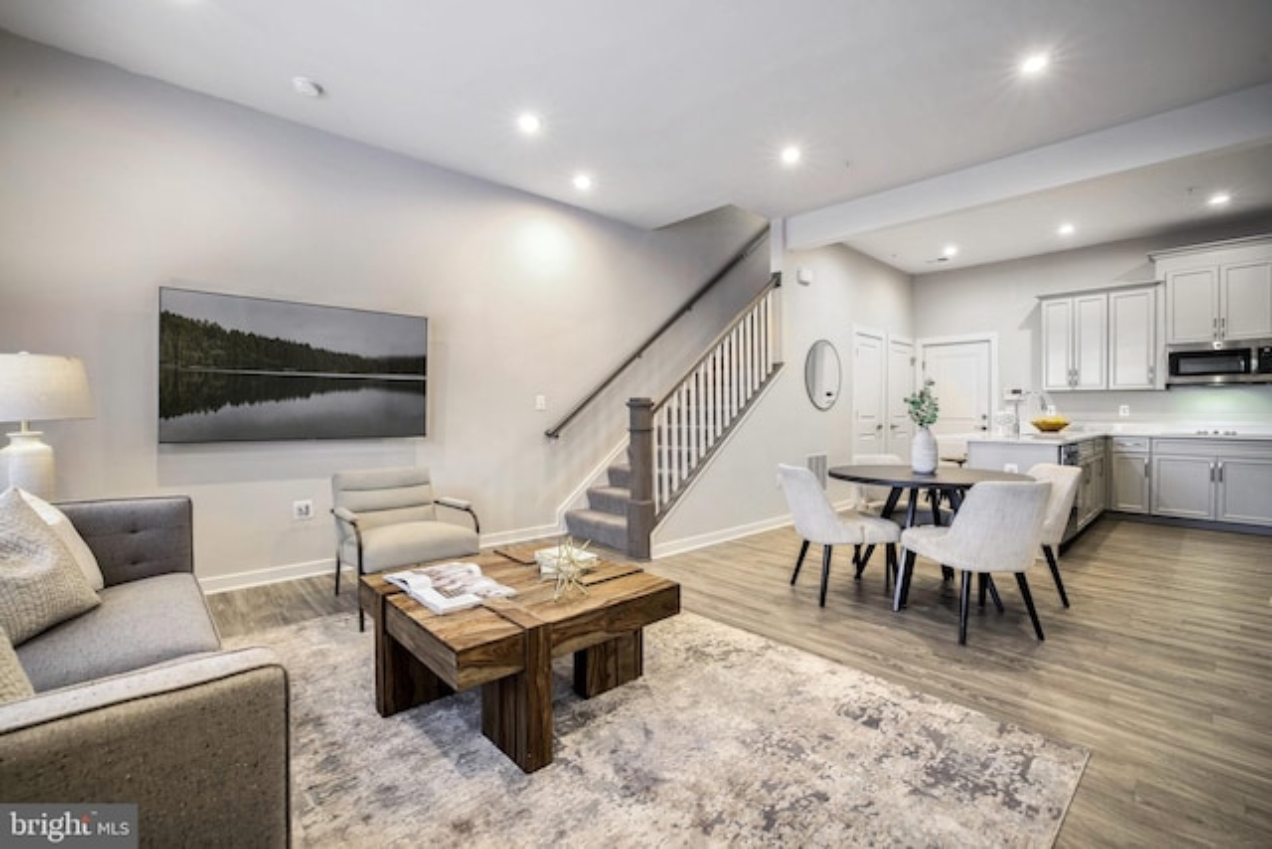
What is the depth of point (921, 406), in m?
3.739
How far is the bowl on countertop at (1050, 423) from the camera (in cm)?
538.5
